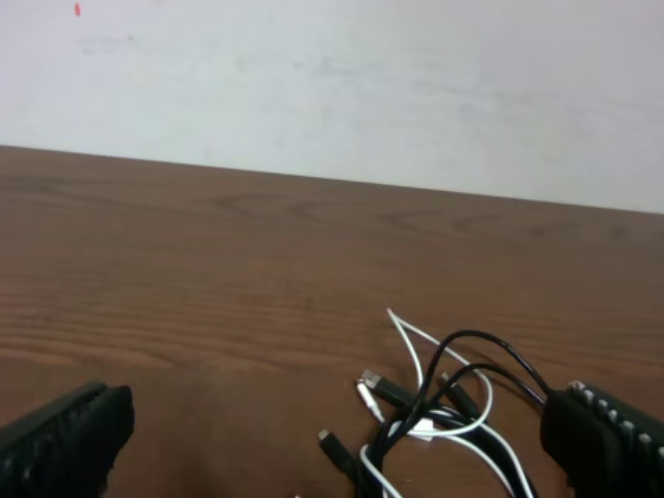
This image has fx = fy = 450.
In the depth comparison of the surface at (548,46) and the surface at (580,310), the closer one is the surface at (580,310).
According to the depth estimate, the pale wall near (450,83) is 551 mm from the camera.
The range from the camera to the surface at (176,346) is 316 mm.
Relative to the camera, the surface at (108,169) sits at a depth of 527 mm.
